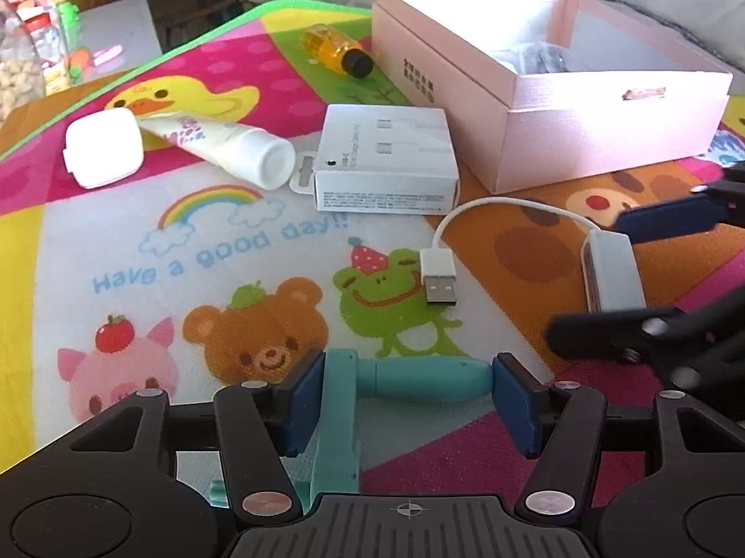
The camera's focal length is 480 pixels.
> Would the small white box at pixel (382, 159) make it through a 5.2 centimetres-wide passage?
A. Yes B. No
B. No
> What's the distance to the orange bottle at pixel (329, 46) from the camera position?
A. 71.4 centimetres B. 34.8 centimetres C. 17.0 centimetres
B. 34.8 centimetres
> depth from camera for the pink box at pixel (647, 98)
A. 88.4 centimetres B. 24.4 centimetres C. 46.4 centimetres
B. 24.4 centimetres
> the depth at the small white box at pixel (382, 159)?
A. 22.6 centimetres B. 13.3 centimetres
A. 22.6 centimetres
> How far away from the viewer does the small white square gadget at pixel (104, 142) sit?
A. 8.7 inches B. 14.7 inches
A. 8.7 inches
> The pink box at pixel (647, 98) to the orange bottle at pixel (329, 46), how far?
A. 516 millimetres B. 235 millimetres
B. 235 millimetres
